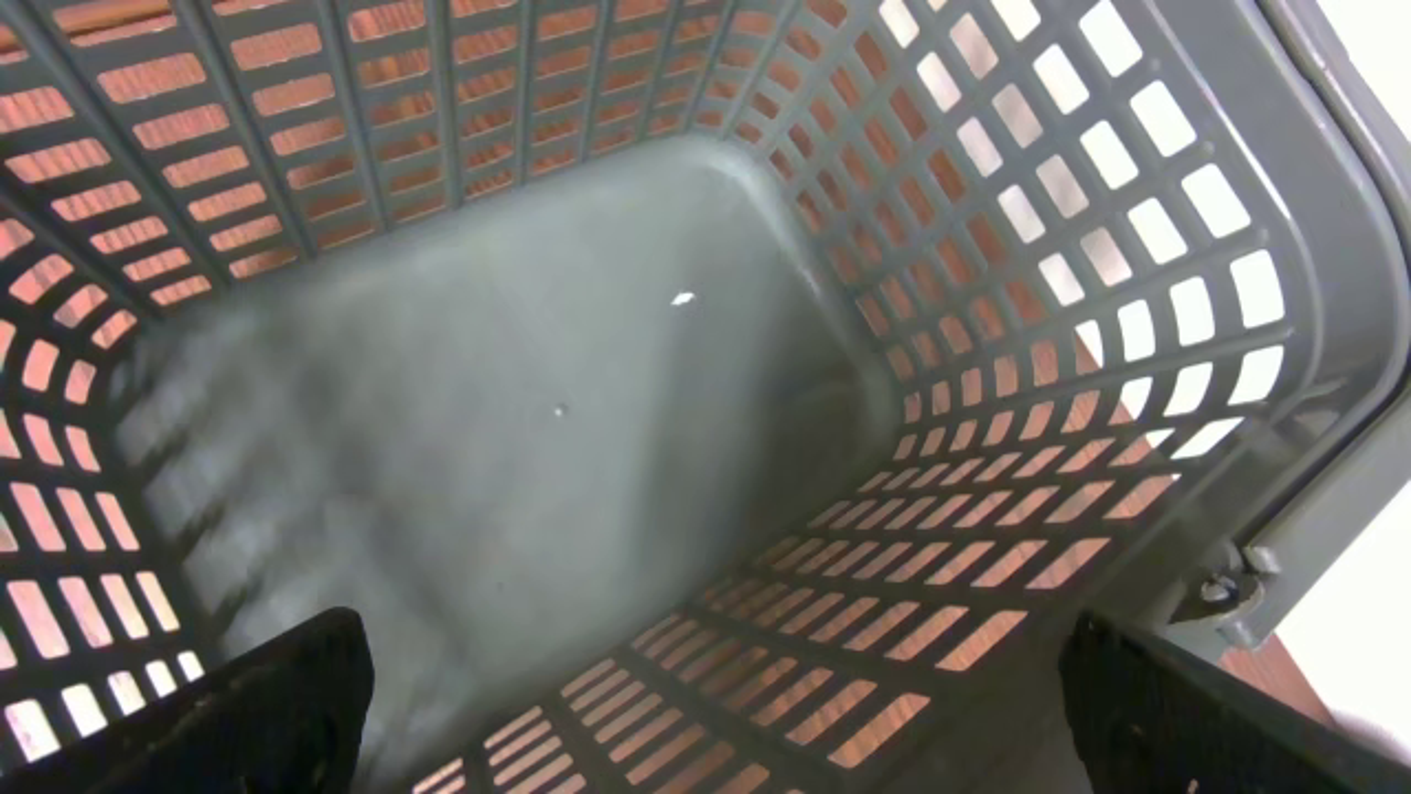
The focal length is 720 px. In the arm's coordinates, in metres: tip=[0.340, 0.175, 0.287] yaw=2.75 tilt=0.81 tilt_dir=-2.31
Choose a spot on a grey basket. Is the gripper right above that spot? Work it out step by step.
Grey basket: pixel (1037, 331)
Spot straight below the gripper: (515, 622)
Offset right in the picture ≈ 0.206 m
Offset up in the picture ≈ 0.129 m
Picture right, in the arm's axes = (cos(yaw), sin(yaw)) = (cos(2.75), sin(2.75)) = (-0.924, 0.382)
Picture up, in the arm's axes = (-sin(yaw), cos(yaw)) = (-0.382, -0.924)
Move = offset right · picture right + offset up · picture up = 0.206 · (-0.924, 0.382) + 0.129 · (-0.382, -0.924) = (-0.240, -0.041) m
Goal = tip + move = (0.340, 0.175) + (-0.240, -0.041) = (0.100, 0.134) m
Length of the move = √((-0.240)² + (-0.041)²) = 0.243 m
Lined up (within 0.02 m)? 0.243 ≥ 0.02, so no
